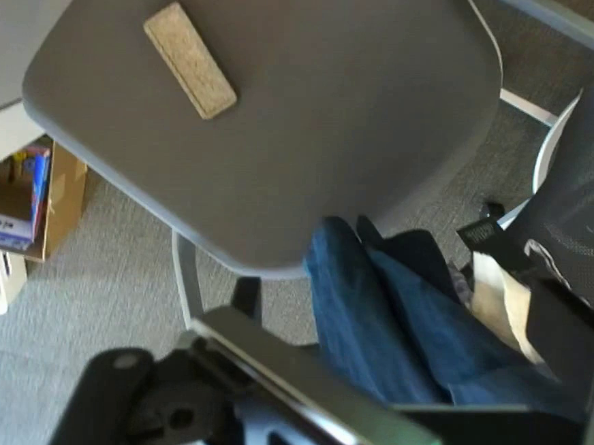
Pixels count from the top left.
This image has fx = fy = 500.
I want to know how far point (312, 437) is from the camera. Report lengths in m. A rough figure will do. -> 0.08 m
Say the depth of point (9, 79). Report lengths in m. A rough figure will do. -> 0.82 m
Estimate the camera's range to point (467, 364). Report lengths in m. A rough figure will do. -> 0.37 m
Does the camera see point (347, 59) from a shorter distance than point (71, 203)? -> yep
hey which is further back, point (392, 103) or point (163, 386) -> point (392, 103)
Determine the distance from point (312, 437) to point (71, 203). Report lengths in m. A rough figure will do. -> 1.53 m
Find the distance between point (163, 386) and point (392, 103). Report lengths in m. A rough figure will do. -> 0.57 m
